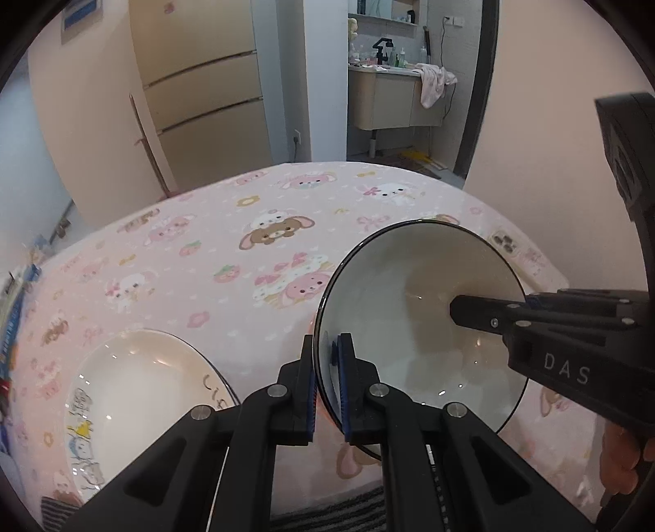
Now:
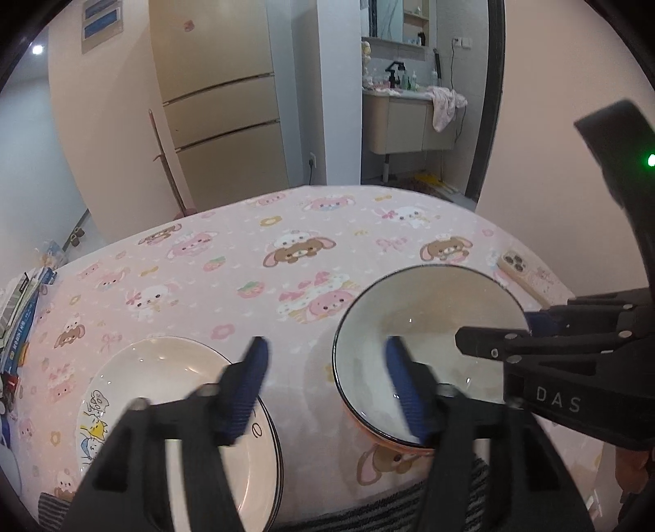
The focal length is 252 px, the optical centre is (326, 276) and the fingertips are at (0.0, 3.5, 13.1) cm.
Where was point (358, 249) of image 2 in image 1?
[337, 228]
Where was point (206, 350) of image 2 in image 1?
[175, 341]
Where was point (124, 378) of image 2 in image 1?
[102, 374]
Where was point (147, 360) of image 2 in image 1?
[120, 356]
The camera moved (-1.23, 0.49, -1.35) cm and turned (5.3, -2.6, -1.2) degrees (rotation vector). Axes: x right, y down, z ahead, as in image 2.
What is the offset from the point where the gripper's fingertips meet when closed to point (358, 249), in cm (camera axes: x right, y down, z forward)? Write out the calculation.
Same point in image 1: (337, 228)
Lens distortion: small
Without the rotation = (337, 228) rotated by (-5.3, 2.6, 1.2) degrees = (349, 252)
Shift in x = 349 - 358 = -9 px, too small to triangulate
Depth: about 33.1 cm
Right of the camera = (x - centre x) * depth / focal length = (358 - 326) * 33.1 / 252 = 4.2 cm
Down from the camera = (y - centre y) * depth / focal length = (249 - 276) * 33.1 / 252 = -3.5 cm
From the fingertips = (right, down, depth) - fingertips = (4.2, -3.5, 33.1) - (0.0, 3.5, 13.1) = (4.2, -7.0, 20.0) cm
Between the fingers? no
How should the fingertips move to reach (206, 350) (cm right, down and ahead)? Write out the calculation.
Same point in image 1: (175, 341)
Lens distortion: too large to triangulate
Depth: about 17.7 cm
Right of the camera: about -9.5 cm
Down from the camera: about 5.9 cm
From the fingertips = (right, down, depth) - fingertips = (-9.5, 5.9, 17.7) - (0.0, 3.5, 13.1) = (-9.5, 2.4, 4.6) cm
Between the fingers? no
